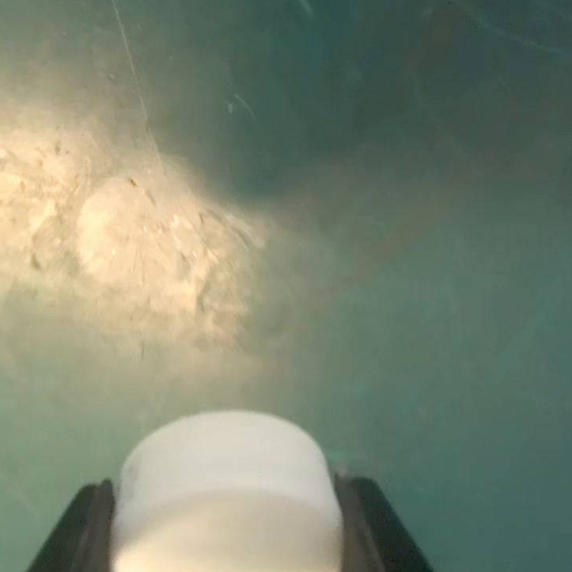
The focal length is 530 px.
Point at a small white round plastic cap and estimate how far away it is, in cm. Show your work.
Location: (230, 522)
Endpoints: (113, 527), (341, 527)
Size in pixels = 341 − 113 = 228 px
Actual size ≈ 3.4 cm
Depth = focal length × actual size ÷ size in pixels = 530 × 3.4 ÷ 228 = 7.9 cm
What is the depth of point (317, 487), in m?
0.081
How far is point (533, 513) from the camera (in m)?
0.197
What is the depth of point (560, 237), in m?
0.159
